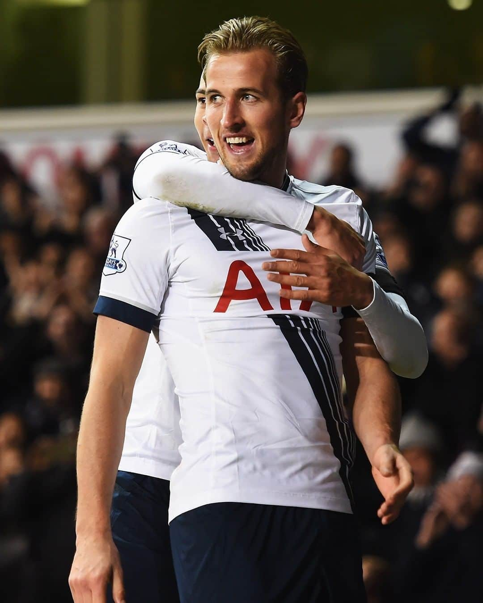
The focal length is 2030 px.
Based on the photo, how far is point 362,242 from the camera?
4.40 meters

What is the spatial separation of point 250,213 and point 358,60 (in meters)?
12.9

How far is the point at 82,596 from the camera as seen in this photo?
3.62 meters

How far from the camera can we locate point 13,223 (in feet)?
55.6

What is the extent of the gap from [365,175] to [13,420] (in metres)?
3.64

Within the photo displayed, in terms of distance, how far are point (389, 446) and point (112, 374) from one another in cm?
62

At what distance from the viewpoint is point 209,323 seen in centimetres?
404

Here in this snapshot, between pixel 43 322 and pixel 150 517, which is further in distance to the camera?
pixel 43 322

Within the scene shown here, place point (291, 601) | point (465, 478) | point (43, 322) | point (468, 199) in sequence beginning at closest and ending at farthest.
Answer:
point (291, 601), point (465, 478), point (468, 199), point (43, 322)

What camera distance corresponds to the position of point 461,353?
35.4 ft

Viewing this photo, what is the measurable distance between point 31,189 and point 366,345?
43.2 feet

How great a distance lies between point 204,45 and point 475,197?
8233 mm

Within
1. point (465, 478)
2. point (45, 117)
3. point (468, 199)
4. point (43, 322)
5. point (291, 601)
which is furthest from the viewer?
point (45, 117)

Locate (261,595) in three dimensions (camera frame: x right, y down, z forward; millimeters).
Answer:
(37, 540, 3723)

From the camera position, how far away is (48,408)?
516 inches

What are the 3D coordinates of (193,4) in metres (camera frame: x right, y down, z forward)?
(-0.43, -2.66, 18.09)

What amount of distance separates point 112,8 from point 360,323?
1468cm

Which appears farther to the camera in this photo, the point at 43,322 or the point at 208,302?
the point at 43,322

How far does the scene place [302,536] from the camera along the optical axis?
385cm

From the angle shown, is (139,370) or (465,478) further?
(465,478)

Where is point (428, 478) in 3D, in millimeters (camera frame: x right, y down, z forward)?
(929, 880, 10055)

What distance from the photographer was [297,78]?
4465 mm

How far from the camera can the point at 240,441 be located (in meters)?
3.87
